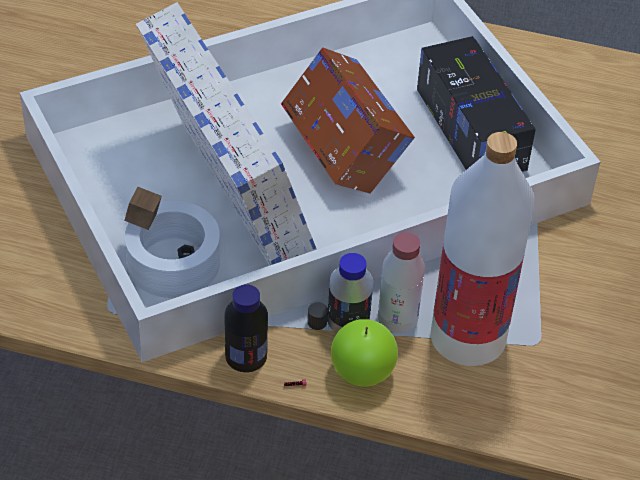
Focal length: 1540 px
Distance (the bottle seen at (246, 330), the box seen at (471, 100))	1.5 feet
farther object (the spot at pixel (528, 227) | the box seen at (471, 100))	The box seen at (471, 100)
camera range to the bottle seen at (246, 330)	5.5 feet
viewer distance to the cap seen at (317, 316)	5.8 feet
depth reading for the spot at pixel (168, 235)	6.1 feet
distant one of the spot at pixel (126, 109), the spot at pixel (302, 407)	The spot at pixel (126, 109)
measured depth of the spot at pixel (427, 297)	5.9 feet
